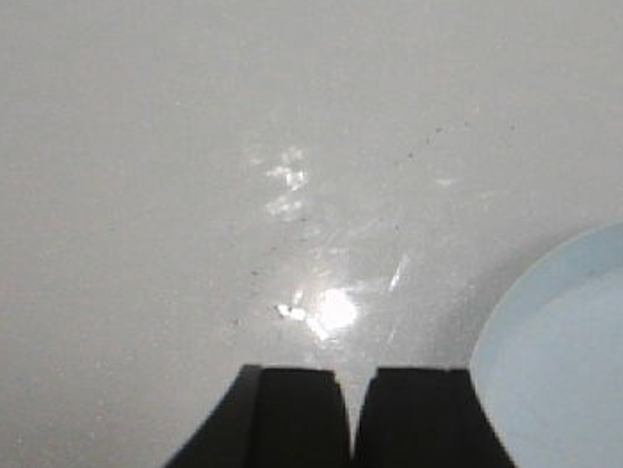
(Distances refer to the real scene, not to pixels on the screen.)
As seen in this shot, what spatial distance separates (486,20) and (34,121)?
20.0 centimetres

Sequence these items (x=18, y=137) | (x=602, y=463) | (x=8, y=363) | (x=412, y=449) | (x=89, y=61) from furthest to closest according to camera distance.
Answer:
(x=89, y=61)
(x=18, y=137)
(x=8, y=363)
(x=602, y=463)
(x=412, y=449)

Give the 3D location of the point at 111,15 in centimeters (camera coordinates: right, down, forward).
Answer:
(-8.9, -9.7, 39.5)

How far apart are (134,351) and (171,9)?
0.172 meters

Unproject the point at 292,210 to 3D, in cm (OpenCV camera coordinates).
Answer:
(-0.7, -0.9, 33.0)

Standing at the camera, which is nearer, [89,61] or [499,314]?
[499,314]

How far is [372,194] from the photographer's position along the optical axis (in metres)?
0.334

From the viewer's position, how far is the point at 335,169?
1.121ft

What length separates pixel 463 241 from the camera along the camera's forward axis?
0.321m

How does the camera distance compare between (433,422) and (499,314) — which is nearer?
(433,422)

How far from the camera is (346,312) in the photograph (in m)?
0.304

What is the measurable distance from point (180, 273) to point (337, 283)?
0.056m

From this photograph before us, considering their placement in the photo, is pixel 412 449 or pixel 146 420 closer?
pixel 412 449

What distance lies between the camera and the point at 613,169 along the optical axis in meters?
0.341

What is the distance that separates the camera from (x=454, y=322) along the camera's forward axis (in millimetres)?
301

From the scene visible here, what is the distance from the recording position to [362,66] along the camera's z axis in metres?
0.375

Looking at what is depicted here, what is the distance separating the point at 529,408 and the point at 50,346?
0.160 meters

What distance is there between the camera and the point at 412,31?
0.388 metres

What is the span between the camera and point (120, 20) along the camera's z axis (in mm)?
393

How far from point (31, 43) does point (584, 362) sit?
0.864ft

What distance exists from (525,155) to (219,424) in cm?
26.8

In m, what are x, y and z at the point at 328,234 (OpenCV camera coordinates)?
(0.006, 0.000, 0.324)

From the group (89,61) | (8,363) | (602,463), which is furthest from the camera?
(89,61)
